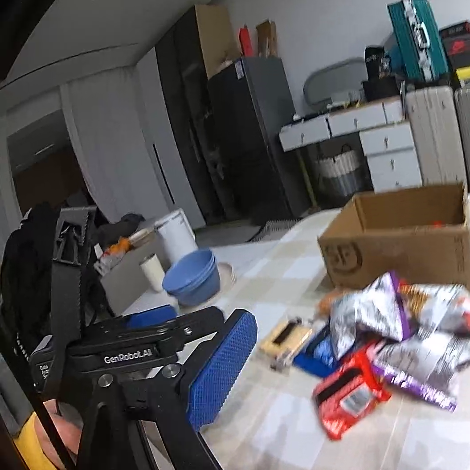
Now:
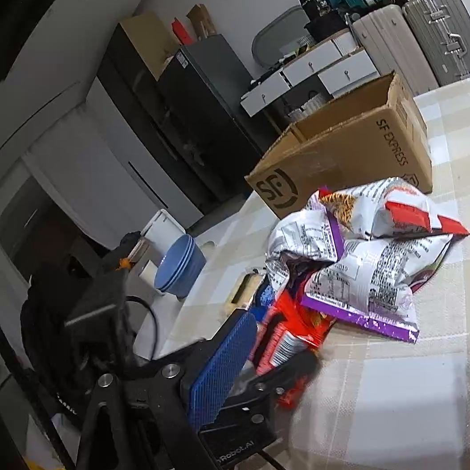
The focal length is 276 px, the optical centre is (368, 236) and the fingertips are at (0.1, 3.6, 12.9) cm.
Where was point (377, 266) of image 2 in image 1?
[444, 353]
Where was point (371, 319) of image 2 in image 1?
[424, 389]
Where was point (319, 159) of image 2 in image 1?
[393, 247]
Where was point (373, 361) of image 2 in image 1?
[419, 419]
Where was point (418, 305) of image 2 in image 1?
[460, 384]
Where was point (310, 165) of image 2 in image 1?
[383, 249]
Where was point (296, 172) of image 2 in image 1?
[368, 250]
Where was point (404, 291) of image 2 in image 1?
[455, 373]
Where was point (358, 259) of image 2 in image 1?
[430, 346]
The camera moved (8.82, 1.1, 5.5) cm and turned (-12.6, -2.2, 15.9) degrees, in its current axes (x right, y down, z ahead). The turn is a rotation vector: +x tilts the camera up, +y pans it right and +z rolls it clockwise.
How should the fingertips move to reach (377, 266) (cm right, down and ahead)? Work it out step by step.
In image 1: (444, 353)
Lens distortion: too large to triangulate
Depth by eye ≈ 17.6 cm
Right of the camera = (x - centre x) × depth / focal length = (377 - 368) × 17.6 / 276 = 0.6 cm
Down from the camera = (y - centre y) × depth / focal length = (266 - 236) × 17.6 / 276 = 1.9 cm
From the fingertips = (right, down, depth) - fingertips = (0.6, 1.9, 17.6) - (0.1, 3.6, 12.9) = (0.5, -1.7, 4.7) cm
Would closing now pinch that exact spot? no
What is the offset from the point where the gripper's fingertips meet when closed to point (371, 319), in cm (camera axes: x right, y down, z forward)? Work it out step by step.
In image 1: (424, 389)
Lens distortion: too large to triangulate
Depth by eye ≈ 18.6 cm
Right of the camera ≈ 0.2 cm
Down from the camera ≈ 5.8 cm
From the fingertips = (right, down, depth) - fingertips = (0.2, 5.8, 18.6) - (0.1, 3.6, 12.9) = (0.1, 2.2, 5.7) cm
Would closing now pinch that exact spot? no
